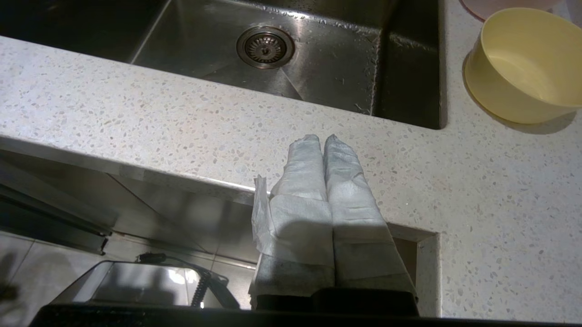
Prompt: What's the 3D distance the surface at x=178, y=81 to the surface at x=39, y=250? Use a full sentence.
Response: The distance from the surface at x=178, y=81 to the surface at x=39, y=250 is 1033 mm.

Prompt: Give the depth of the surface at x=178, y=81 relative to the camera. Use a full sentence.
Response: Looking through the camera, the surface at x=178, y=81 is about 274 mm away.

Prompt: Which one is closer to the lens, the surface at x=479, y=252 or the surface at x=80, y=244, in this image? Use a full sentence.
Response: When the surface at x=479, y=252 and the surface at x=80, y=244 are compared by distance to the camera, the closer is the surface at x=479, y=252.

Prompt: From this vantage point, how far off is the surface at x=88, y=71? Use a full sentence.
Response: The camera sees the surface at x=88, y=71 at a depth of 271 mm.

Prompt: Which of the surface at x=60, y=108 and the surface at x=452, y=29 is at the front, depth-wise? Use a full sentence.
Response: Of the two, the surface at x=60, y=108 and the surface at x=452, y=29, the one nearest the camera is the surface at x=60, y=108.

Prompt: Where along the depth axis is the surface at x=39, y=250, counting from the camera? Use a full sentence.
Response: Measured from the camera, the surface at x=39, y=250 is 935 mm away.

Prompt: How long would a straight line from the surface at x=88, y=71 to the surface at x=452, y=29 be? Use a full sentence.
Response: The distance of the surface at x=88, y=71 from the surface at x=452, y=29 is about 387 mm.

